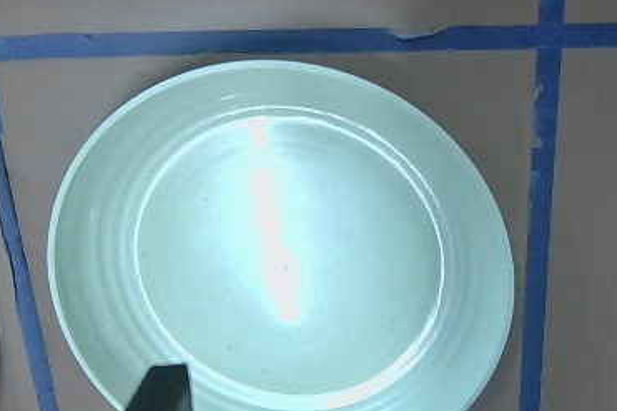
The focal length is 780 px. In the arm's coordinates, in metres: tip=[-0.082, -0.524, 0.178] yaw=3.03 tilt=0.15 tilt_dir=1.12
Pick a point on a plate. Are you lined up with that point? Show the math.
Plate: pixel (266, 227)
Spot straight below the gripper: (424, 152)
Gap right in the image ≈ -0.068 m
Gap up in the image ≈ -0.038 m
Image right, in the arm's axes = (cos(yaw), sin(yaw)) = (cos(3.03), sin(3.03)) = (-0.994, 0.111)
Image up, in the arm's axes = (-sin(yaw), cos(yaw)) = (-0.111, -0.994)
Move = gap right × image right + gap up × image up = -0.068 × (-0.994, 0.111) + (-0.038) × (-0.111, -0.994) = (0.072, 0.030) m
Goal = tip + move = (-0.082, -0.524) + (0.072, 0.030) = (-0.010, -0.494) m
Length of the move = √(0.072² + 0.030²) = 0.078 m
Lined up (within 0.02 m)? 0.078 ≥ 0.02, so no
